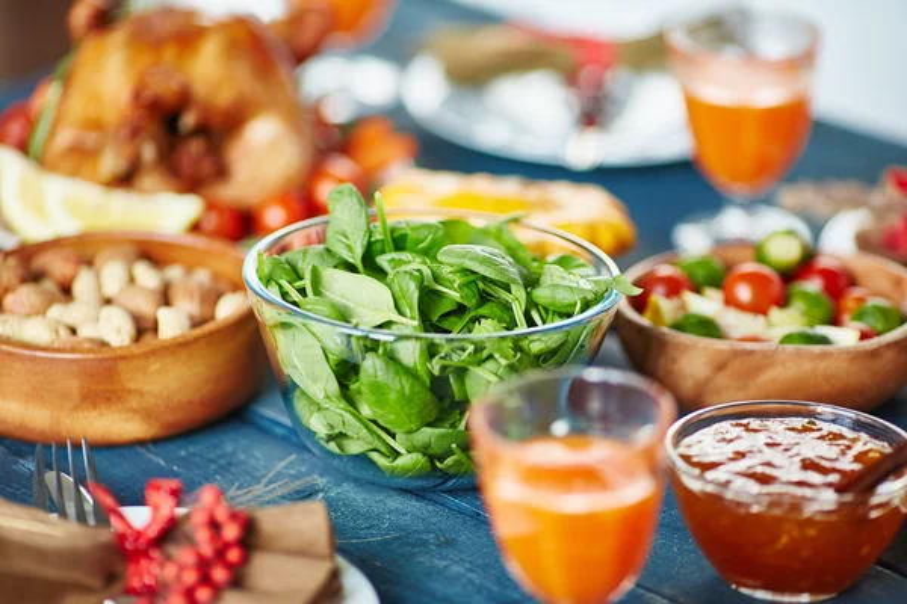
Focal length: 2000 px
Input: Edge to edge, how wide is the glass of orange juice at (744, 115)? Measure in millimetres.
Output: 84
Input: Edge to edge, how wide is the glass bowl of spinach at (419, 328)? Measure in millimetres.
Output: 187
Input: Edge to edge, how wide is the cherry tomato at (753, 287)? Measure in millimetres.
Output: 29
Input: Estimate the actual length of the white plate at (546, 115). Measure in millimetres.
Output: 221
